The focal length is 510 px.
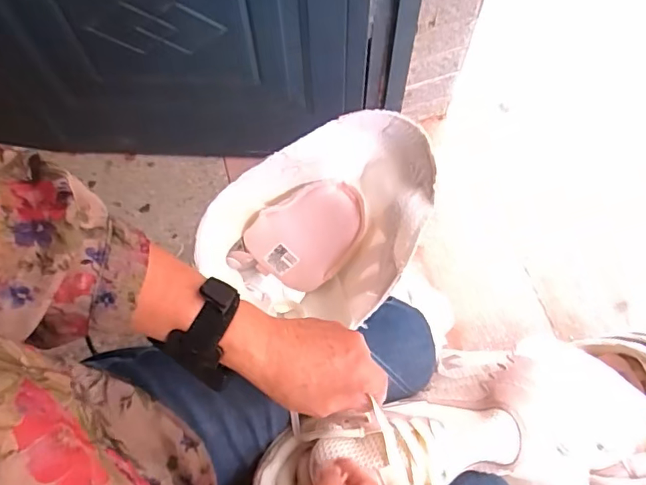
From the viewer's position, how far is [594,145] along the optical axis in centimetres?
117.4

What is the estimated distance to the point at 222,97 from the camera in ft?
2.994

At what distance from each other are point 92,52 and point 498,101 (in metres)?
0.869

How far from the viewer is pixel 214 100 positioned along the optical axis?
92.0 cm

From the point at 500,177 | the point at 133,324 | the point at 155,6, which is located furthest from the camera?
the point at 500,177

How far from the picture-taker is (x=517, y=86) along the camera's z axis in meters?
1.204

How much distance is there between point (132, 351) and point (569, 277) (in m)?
0.860

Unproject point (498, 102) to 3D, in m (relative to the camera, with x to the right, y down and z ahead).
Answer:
(0.408, -0.326, 1.180)

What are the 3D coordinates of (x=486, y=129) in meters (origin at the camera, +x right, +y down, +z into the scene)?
(0.371, -0.257, 1.152)

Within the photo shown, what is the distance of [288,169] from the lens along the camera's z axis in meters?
0.398

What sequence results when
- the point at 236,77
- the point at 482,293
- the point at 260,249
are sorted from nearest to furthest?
the point at 260,249, the point at 236,77, the point at 482,293

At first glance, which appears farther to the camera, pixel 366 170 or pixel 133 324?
pixel 366 170

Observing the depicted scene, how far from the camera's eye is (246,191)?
418mm

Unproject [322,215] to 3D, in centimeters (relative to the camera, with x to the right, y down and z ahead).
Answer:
(-0.1, -2.3, 43.1)

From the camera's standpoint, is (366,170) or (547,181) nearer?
(366,170)

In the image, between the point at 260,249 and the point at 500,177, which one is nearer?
the point at 260,249

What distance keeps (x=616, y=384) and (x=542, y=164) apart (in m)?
0.555

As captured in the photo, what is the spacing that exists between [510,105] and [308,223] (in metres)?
0.922

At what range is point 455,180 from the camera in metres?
1.064

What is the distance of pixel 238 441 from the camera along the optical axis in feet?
1.401

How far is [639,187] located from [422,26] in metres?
0.627

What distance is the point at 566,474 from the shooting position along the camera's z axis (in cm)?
54.4
